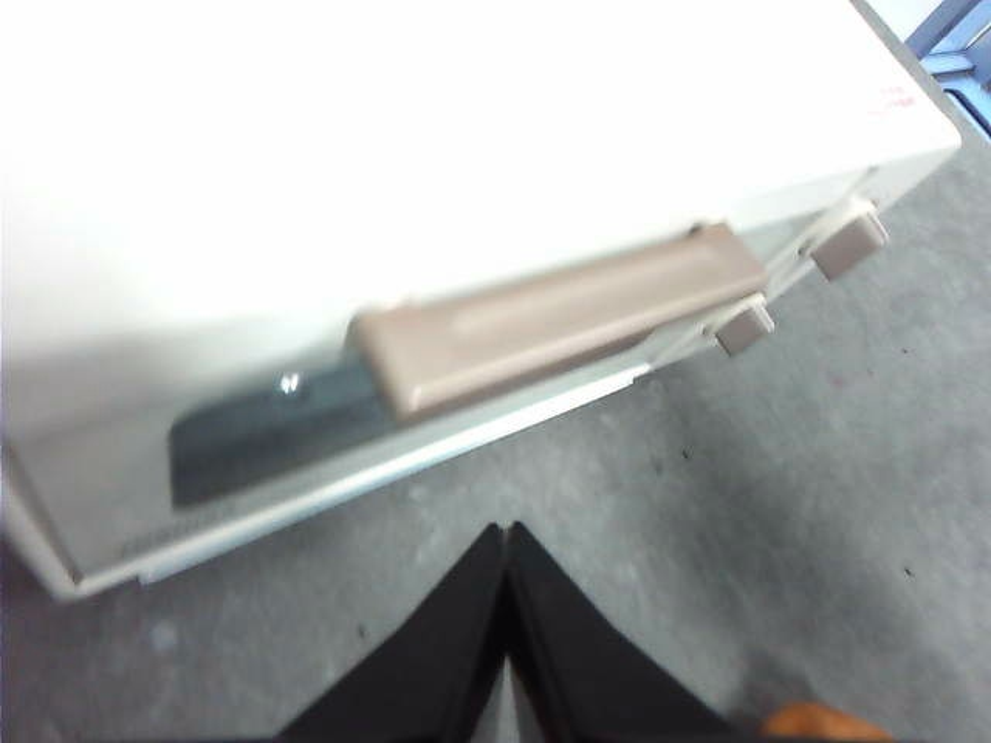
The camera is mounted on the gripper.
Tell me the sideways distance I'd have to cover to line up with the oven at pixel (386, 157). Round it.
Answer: Probably 3 centimetres to the left.
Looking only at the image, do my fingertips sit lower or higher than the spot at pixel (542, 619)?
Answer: The fingertips are higher in the image.
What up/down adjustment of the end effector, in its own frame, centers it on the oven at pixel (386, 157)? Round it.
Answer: Target offset 6 centimetres up.
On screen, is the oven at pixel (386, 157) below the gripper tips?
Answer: No.
